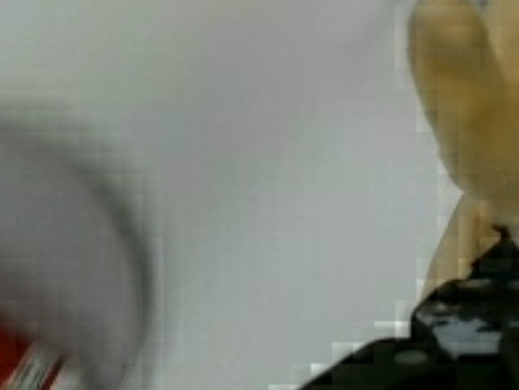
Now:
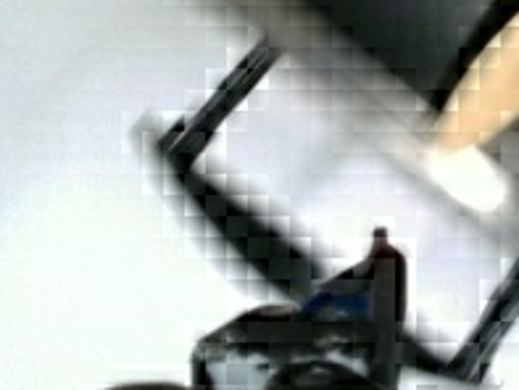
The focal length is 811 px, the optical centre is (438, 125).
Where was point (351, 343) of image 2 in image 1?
on the gripper
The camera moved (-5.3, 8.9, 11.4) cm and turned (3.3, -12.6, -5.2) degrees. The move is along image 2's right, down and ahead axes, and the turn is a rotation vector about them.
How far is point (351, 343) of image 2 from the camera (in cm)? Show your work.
In image 1: it moves with the camera, so can't triangulate
Depth ≈ 11.3 cm
